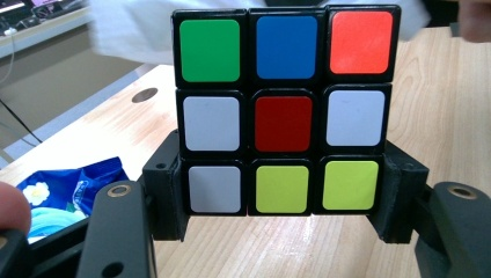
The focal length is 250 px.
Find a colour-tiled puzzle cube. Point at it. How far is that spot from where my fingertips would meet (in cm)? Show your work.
Where the fingertips would meet: pixel (266, 155), depth ≈ 11.4 cm
Colour-tiled puzzle cube: pixel (284, 112), depth ≈ 7.5 cm
Ahead = object depth − fingertip depth = 7.5 − 11.4 = -3.9 cm
Right of the fingertips ≈ 0.2 cm
Down from the fingertips ≈ -1.5 cm
Total distance = √(ahead² + right² + down²) = √((-3.9)² + 0.2² + (-1.5)²) = 4.2 cm
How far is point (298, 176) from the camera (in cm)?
8.0
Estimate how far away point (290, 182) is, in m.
0.080
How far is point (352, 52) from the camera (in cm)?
7.0
